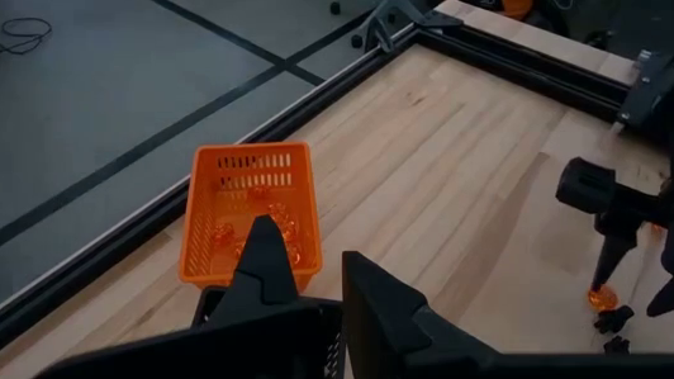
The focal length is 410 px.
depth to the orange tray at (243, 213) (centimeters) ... 43
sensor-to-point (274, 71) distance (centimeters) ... 215
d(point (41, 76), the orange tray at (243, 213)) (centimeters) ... 219
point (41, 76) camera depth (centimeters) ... 201
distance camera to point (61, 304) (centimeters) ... 35
